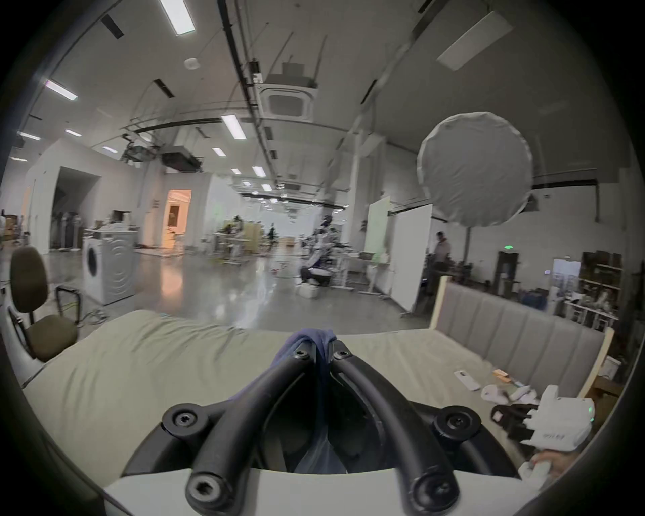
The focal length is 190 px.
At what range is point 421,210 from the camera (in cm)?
280.7

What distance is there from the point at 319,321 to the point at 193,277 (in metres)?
2.760

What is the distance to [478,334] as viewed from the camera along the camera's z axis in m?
0.756

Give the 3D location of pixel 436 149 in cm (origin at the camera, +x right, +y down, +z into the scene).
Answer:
(69.8, -67.1, 92.0)

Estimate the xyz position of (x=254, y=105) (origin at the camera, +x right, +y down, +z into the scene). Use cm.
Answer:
(-147.6, -331.1, 309.0)

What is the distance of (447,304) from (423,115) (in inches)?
200.69

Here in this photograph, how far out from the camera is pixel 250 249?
6.645m

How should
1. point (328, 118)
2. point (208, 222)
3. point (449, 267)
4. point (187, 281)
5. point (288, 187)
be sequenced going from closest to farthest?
point (187, 281) → point (449, 267) → point (328, 118) → point (208, 222) → point (288, 187)

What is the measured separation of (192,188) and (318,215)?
495.0cm

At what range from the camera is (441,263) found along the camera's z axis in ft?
12.299

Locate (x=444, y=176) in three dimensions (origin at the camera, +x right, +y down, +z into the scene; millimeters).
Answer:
(786, -530, 1002)

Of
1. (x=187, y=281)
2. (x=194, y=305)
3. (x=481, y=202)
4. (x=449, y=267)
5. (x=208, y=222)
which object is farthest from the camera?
(x=208, y=222)

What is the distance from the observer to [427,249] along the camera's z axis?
2.582 metres

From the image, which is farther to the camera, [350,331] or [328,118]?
[328,118]

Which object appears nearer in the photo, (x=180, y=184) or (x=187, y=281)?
(x=187, y=281)

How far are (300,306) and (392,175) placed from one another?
20.175 ft

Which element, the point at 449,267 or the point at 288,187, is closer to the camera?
the point at 449,267

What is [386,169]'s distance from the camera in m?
6.455

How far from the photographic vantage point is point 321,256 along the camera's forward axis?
4.156 metres

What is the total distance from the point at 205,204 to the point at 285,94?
5.047 metres

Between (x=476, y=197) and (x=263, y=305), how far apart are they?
2.728 meters

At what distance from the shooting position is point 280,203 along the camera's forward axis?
709.5 cm

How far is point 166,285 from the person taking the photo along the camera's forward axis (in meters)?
2.559
